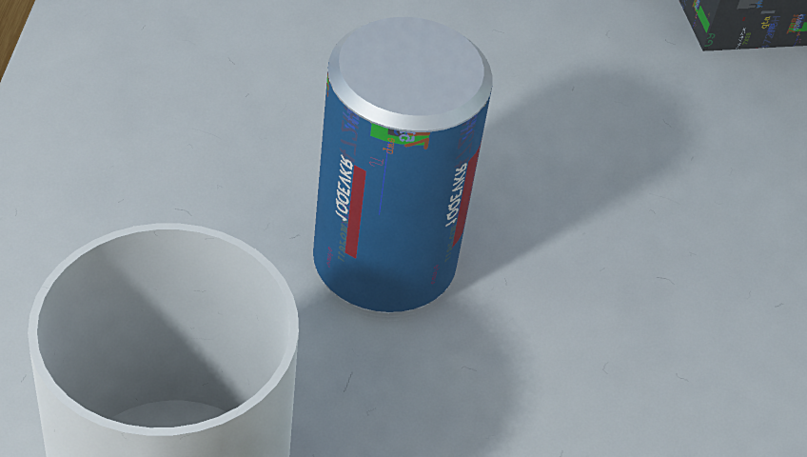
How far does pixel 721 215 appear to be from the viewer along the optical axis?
27.74 inches

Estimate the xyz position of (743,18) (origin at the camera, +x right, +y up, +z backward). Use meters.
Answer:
(0.182, 0.112, -0.771)

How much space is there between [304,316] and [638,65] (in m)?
0.25

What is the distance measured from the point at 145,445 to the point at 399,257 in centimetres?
17.7

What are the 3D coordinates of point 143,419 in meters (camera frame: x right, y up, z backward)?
(-0.106, -0.078, -0.590)

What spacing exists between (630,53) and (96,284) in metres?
0.36

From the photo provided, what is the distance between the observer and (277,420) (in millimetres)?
496

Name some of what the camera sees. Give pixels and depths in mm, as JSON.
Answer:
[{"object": "can", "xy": [398, 161], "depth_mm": 567}]

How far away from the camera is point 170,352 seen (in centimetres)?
57.2

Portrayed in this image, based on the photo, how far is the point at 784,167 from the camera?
0.73 m

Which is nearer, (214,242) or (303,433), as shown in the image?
(214,242)

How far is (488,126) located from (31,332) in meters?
0.31

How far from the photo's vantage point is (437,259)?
24.47 inches

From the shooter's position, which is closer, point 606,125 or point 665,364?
point 665,364

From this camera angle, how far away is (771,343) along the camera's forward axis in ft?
2.15

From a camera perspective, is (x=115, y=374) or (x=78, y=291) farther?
(x=115, y=374)

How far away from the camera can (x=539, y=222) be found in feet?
2.26

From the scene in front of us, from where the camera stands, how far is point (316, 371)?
61.9 centimetres
